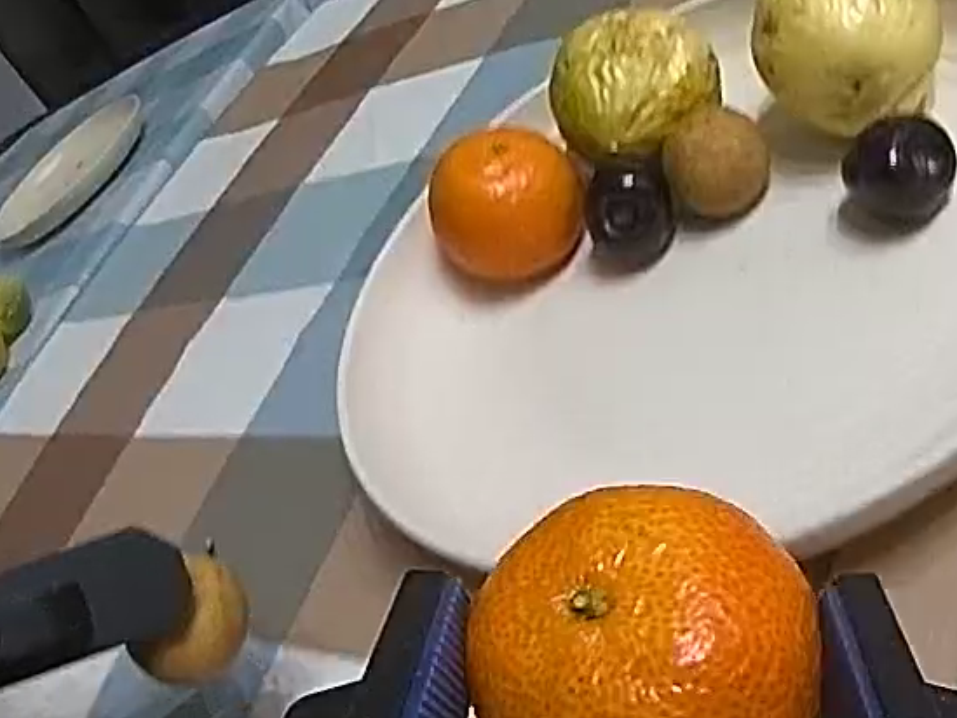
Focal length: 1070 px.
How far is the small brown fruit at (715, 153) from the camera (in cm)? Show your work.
Actual size ≈ 2.7 cm
Endpoints: (704, 109), (731, 216)
Size in the image = √((731 − 704)² + (216 − 109)²) = 110 px
Distance from the camera = focal length × actual size / size in the image = 1070 × 2.7 / 110 = 26.3 cm
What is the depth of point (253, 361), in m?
0.343
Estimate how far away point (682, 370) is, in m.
0.245
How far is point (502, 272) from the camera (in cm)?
28.2
